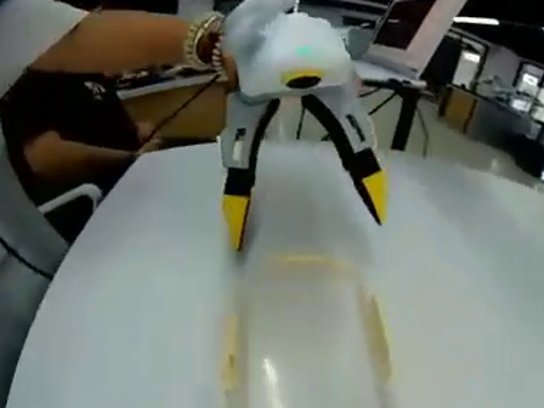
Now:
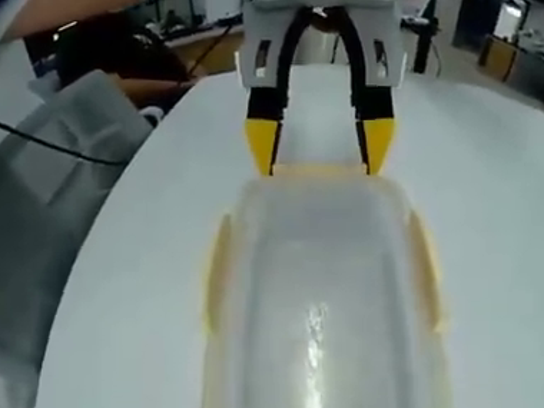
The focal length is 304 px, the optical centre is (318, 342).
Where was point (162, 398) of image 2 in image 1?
out of view
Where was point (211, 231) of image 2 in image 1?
out of view
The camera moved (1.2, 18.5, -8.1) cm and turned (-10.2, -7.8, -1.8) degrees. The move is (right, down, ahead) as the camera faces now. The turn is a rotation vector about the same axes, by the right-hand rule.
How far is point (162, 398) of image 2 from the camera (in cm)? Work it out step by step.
In image 1: out of view, so can't triangulate
Depth ~ 19.1 cm
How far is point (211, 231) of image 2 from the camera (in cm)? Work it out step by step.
In image 1: out of view, so can't triangulate
Depth ~ 24.9 cm
